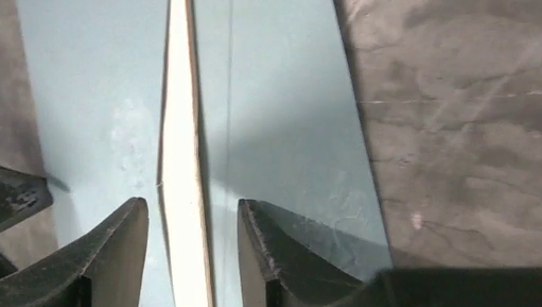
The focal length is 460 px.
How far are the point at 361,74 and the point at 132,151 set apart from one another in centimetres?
10.1

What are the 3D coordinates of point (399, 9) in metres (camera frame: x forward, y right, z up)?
(0.107, 0.028, 0.032)

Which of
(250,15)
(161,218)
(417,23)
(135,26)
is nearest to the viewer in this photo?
(417,23)

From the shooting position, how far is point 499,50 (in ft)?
0.323

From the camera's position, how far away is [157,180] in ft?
0.572

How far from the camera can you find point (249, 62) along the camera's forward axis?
13.2 centimetres

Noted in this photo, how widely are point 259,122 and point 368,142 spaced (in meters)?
0.033

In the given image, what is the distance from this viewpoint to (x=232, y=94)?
0.139 meters

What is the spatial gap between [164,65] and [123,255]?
70 millimetres

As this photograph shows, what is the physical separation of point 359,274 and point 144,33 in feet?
0.338

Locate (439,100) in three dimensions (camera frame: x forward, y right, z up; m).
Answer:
(0.108, 0.037, 0.012)

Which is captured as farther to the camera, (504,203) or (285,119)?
(285,119)

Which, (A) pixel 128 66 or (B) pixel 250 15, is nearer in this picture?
(B) pixel 250 15

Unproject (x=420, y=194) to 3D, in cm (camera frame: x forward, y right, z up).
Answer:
(11.9, 3.6, -1.0)

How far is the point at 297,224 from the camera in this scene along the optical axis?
0.143 m

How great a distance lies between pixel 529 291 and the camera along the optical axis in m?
0.036

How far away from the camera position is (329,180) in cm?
13.1

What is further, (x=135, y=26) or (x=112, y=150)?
(x=112, y=150)

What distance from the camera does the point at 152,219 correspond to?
18.5 centimetres

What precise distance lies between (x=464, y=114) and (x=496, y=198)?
20mm

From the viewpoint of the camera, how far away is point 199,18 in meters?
0.136

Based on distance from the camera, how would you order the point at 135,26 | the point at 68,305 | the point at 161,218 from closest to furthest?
the point at 68,305, the point at 135,26, the point at 161,218

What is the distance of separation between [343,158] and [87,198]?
141 millimetres
